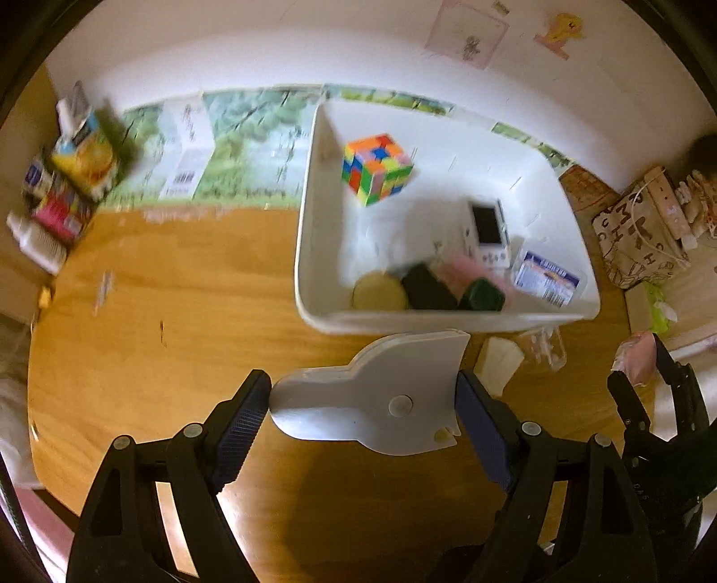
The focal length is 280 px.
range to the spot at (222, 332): 241 mm
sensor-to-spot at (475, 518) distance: 208 mm
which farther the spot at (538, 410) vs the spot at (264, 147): the spot at (264, 147)
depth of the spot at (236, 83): 219 mm
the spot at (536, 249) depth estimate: 250 mm
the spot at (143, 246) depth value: 252 mm
